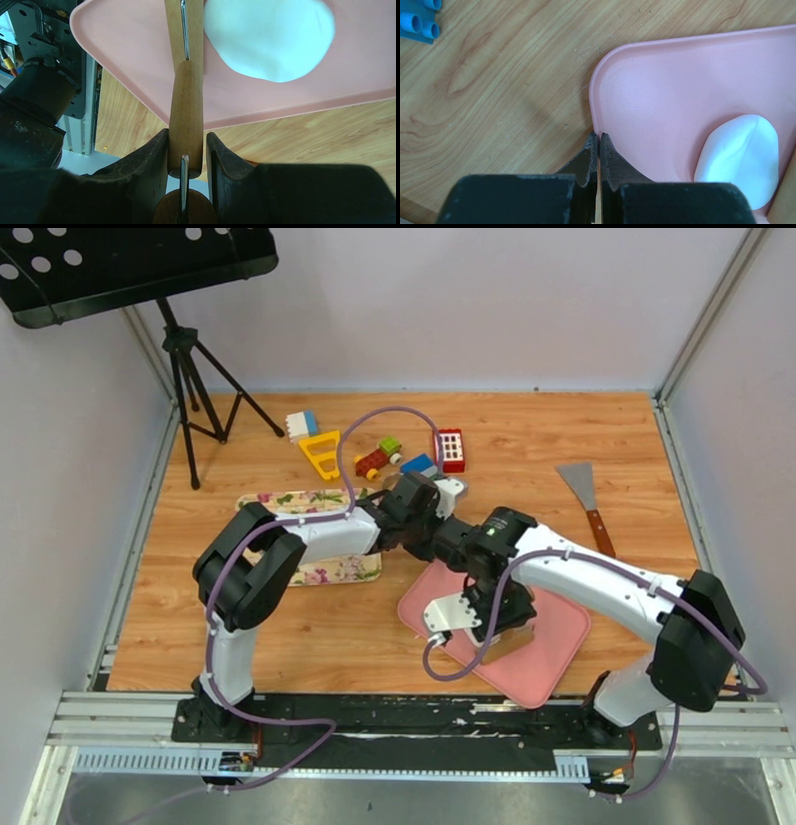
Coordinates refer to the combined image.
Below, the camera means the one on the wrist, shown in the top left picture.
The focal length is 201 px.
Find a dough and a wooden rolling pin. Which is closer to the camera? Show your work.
Dough: pixel (271, 37), depth: about 18.7 cm
Wooden rolling pin: pixel (186, 110), depth: about 14.0 cm
Depths: 14.0 < 18.7
Closer: wooden rolling pin
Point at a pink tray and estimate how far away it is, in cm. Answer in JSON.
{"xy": [126, 61], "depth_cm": 23.8}
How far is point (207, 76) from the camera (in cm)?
24.2
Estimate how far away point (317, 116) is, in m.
0.276
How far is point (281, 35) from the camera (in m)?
0.184
